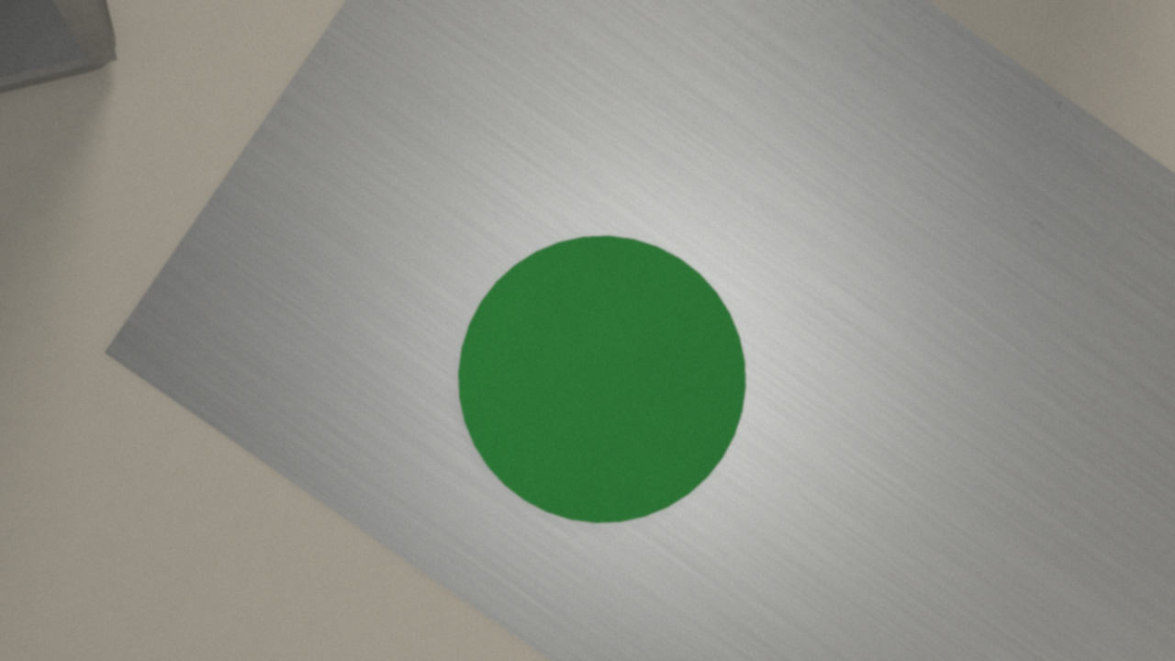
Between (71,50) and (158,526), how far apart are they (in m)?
0.150

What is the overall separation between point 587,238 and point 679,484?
3.24 inches

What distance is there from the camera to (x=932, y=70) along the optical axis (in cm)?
40.7

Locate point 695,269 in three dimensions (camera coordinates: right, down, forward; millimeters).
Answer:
(34, -19, 408)

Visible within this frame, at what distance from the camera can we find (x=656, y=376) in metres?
0.405

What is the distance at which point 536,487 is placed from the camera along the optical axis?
405mm

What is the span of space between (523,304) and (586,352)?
0.081 ft

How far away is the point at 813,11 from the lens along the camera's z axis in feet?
1.333

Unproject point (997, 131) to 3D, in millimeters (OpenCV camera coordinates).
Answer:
(129, -63, 407)

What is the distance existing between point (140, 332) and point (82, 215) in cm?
4.1

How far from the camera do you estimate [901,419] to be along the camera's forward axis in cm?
40.9

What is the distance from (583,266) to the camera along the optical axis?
40.4cm

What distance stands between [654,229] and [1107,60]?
0.152m

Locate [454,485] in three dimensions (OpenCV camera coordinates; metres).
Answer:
(-0.042, 0.049, 0.409)

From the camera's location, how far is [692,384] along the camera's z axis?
1.327 feet

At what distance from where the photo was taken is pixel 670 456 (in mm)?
405

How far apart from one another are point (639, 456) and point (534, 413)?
36 mm

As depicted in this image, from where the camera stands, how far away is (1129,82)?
0.407m
